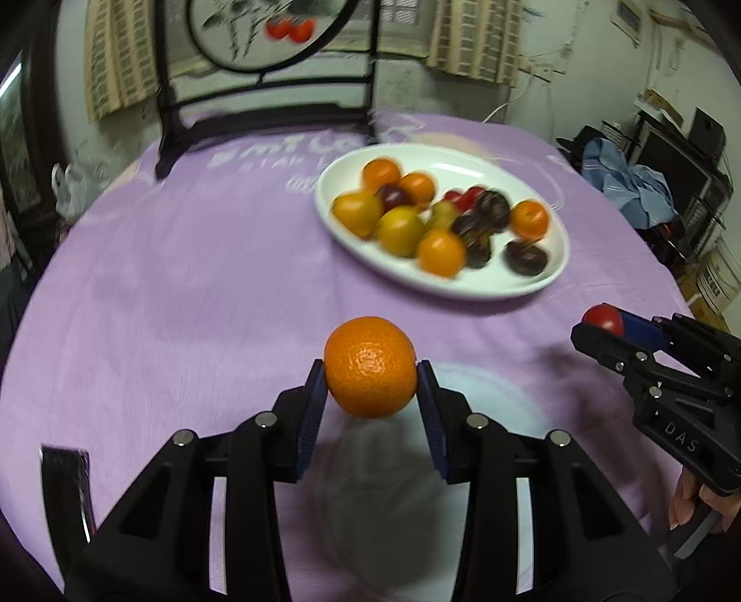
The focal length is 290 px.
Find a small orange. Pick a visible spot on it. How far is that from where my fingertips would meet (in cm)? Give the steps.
Where the fingertips would meet: at (369, 368), depth ~ 13.1 cm
Small orange: at (369, 356), depth ~ 10.6 cm
Forward = object depth - fingertip depth = 10.6 - 13.1 = -2.5 cm
Right of the fingertips ~ 0.0 cm
Down from the fingertips ~ -1.1 cm
Distance = sqrt(forward**2 + right**2 + down**2) = sqrt((-2.5)**2 + 0.0**2 + (-1.1)**2) = 2.7 cm
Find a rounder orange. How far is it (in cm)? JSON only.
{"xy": [379, 172], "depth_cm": 26.8}
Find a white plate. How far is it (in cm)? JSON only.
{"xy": [451, 168], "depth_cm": 33.2}
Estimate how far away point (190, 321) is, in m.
0.180
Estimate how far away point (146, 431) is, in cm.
12.4
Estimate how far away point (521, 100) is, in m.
0.859
